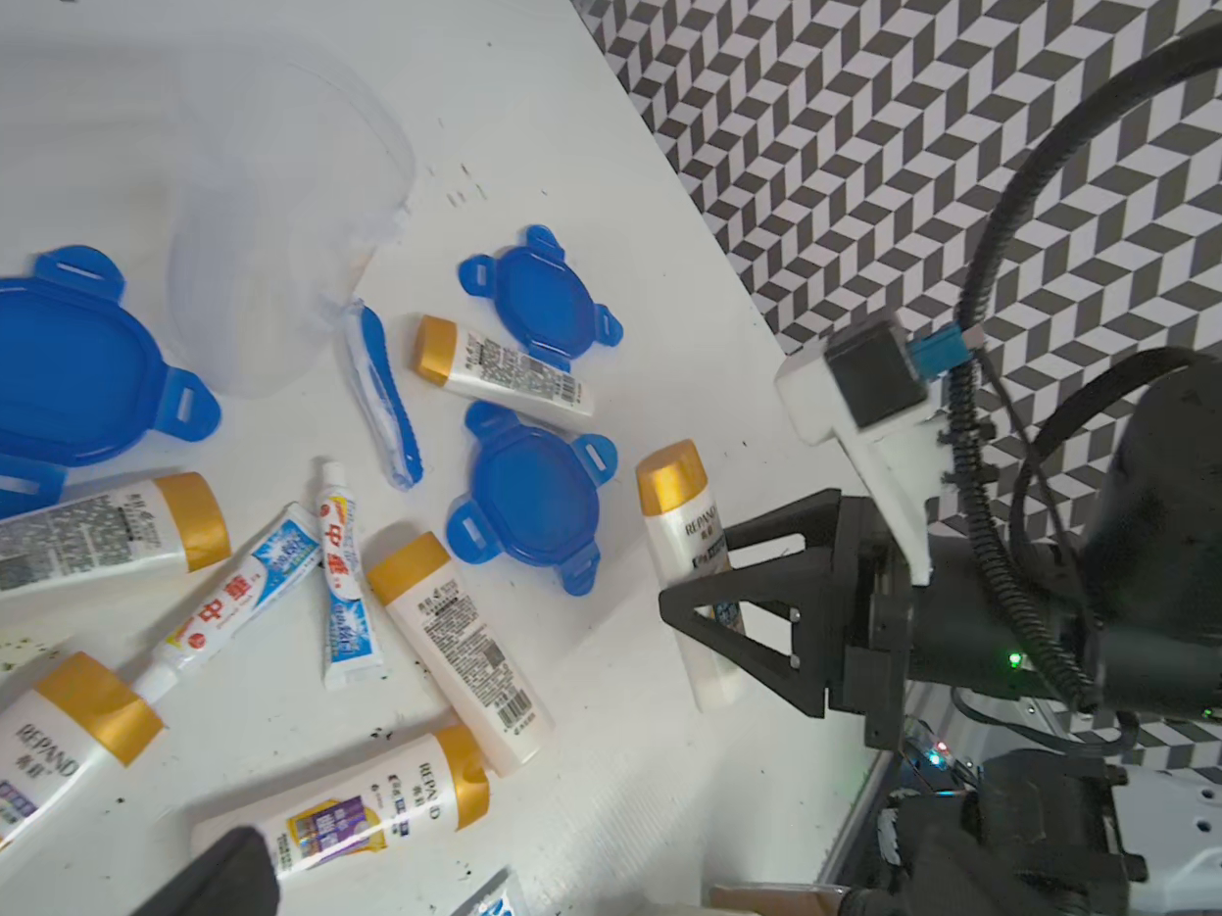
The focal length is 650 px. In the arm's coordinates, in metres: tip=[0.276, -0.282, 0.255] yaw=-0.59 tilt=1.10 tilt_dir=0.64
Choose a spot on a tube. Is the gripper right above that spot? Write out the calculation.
Tube: pixel (417, 590)
Where the gripper would land: (237, 867)
Offset right in the picture ≈ 0.055 m
Offset up in the picture ≈ 0.115 m
Picture right, in the arm's axes = (cos(yaw), sin(yaw)) = (cos(-0.59), sin(-0.59)) = (0.831, -0.556)
Picture up, in the arm's axes = (-sin(yaw), cos(yaw)) = (0.556, 0.831)
Move = offset right * picture right + offset up * picture up = 0.055 * (0.831, -0.556) + 0.115 * (0.556, 0.831) = (0.110, 0.065) m
New position = tip + move = (0.276, -0.282) + (0.110, 0.065) = (0.386, -0.217) m
Length of the move = sqrt(0.110^2 + 0.065^2) = 0.128 m
Lined up (within 0.02 m)? 0.128 >= 0.02, so no
